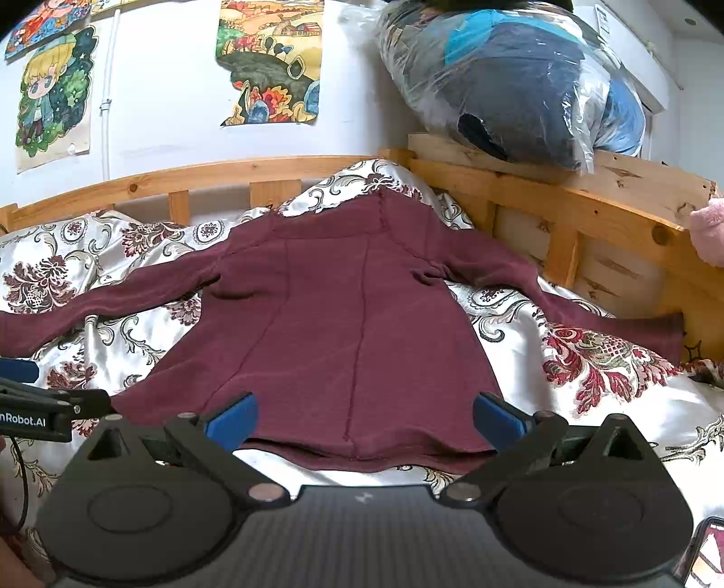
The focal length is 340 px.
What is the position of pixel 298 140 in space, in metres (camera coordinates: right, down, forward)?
(-0.164, -0.423, 0.725)

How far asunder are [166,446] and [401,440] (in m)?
0.187

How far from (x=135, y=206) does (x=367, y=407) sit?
696 millimetres

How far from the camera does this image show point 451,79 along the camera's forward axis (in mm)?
435

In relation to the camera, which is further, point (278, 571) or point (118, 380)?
point (118, 380)

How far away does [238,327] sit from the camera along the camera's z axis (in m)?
0.411

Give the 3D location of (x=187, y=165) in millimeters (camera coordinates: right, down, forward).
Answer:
(-389, -324, 603)

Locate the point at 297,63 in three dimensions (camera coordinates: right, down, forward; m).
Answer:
(-0.165, -0.603, 0.628)

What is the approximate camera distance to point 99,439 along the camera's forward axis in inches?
2.44

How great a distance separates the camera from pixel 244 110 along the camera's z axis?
64.5 cm

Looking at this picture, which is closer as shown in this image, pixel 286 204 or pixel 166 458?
pixel 166 458

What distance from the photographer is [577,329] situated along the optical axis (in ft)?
0.892

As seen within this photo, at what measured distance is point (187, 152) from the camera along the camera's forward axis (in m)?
0.637

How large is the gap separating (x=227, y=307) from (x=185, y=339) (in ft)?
0.285

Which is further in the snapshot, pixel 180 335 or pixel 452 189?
pixel 452 189

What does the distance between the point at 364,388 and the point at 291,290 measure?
9.13 inches

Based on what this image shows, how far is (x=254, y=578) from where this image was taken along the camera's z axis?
3.4 cm

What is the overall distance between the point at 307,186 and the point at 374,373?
0.563 meters

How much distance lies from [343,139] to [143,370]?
69.4 centimetres

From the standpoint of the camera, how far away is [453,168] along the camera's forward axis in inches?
23.55

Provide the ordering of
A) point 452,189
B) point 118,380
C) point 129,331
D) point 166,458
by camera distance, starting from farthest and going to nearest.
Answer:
point 452,189
point 129,331
point 118,380
point 166,458

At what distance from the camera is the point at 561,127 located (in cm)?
29.2

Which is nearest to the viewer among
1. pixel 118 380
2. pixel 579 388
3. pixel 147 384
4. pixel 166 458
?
pixel 166 458
